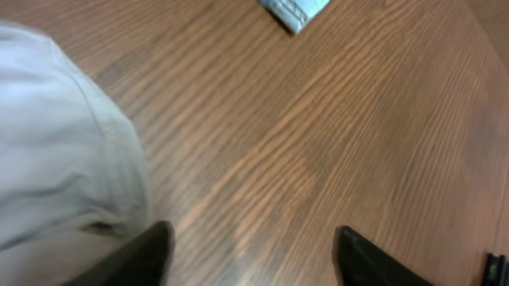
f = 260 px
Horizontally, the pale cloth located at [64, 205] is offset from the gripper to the left.
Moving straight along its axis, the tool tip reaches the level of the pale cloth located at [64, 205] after 3.9 centimetres.
